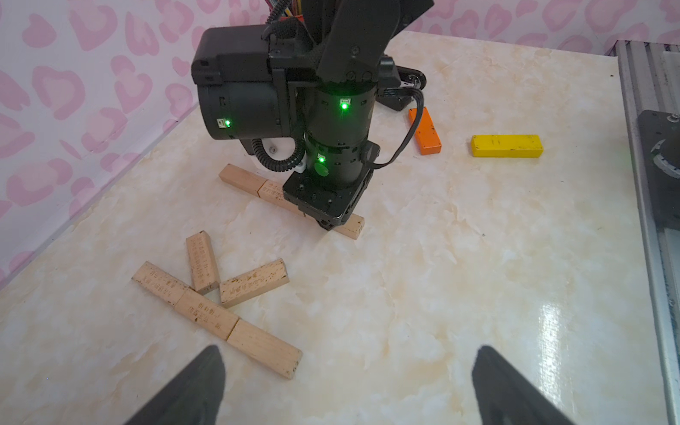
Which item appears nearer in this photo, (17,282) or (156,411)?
(156,411)

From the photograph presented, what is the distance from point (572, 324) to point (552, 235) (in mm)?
96

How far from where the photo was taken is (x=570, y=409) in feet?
0.837

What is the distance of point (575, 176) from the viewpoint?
14.79 inches

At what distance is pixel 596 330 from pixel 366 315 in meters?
0.226

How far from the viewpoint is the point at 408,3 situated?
136 millimetres

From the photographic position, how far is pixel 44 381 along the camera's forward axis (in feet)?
1.056

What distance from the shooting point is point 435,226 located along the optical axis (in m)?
0.361

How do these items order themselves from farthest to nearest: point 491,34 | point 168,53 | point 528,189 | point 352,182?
1. point 491,34
2. point 168,53
3. point 528,189
4. point 352,182

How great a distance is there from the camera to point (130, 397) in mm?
303

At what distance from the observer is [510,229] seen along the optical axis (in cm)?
34.7

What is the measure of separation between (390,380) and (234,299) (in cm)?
18.2

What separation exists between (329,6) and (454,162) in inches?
12.92

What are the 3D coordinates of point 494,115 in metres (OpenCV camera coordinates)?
(0.249, -0.147, 0.452)

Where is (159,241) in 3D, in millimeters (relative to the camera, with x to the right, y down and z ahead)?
(-242, 35, 399)

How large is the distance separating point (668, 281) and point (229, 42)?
0.459 m

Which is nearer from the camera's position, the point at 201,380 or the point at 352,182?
the point at 201,380

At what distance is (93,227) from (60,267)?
0.058 m

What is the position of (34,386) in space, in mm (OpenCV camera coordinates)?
(-317, 168, 320)

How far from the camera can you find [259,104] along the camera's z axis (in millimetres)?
184

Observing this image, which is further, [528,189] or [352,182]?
[528,189]

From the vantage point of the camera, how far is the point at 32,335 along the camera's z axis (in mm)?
350

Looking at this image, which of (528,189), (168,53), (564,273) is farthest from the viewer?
(168,53)
